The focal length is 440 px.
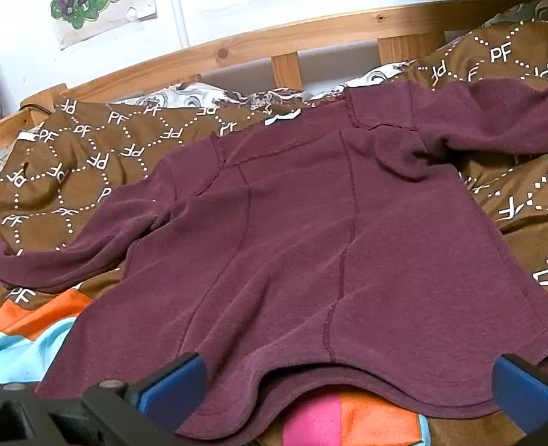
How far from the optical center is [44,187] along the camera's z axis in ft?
1.890

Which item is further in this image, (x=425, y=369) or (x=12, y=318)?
(x=12, y=318)

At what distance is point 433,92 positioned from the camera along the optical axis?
0.532 metres

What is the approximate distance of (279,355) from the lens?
23.2 cm

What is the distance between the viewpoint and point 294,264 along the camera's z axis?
13.84 inches

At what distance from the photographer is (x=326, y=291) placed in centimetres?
30.2

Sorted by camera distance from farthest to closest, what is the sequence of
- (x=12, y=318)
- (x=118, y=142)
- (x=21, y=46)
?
1. (x=21, y=46)
2. (x=118, y=142)
3. (x=12, y=318)

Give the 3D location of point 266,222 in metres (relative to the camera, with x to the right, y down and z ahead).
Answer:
(-0.008, 0.000, 0.481)

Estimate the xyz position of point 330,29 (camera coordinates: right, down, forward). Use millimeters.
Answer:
(88, -341, 730)

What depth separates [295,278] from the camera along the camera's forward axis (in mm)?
335

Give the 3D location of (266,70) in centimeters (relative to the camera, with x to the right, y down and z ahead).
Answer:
(-2.0, -28.2, 79.8)

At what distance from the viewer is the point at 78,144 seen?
0.642 metres

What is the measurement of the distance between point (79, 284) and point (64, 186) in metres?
0.245

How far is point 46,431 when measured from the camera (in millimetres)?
67

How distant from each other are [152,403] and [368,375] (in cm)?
14.5

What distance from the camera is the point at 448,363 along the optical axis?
0.225m

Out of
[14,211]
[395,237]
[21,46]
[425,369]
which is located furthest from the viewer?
[21,46]

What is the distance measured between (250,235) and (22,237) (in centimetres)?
30.6

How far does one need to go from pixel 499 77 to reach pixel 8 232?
2.102ft

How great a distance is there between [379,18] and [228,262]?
21.13 inches

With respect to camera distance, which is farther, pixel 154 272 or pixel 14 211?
pixel 14 211

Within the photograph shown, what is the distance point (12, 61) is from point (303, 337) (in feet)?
3.480

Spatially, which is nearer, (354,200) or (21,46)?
(354,200)
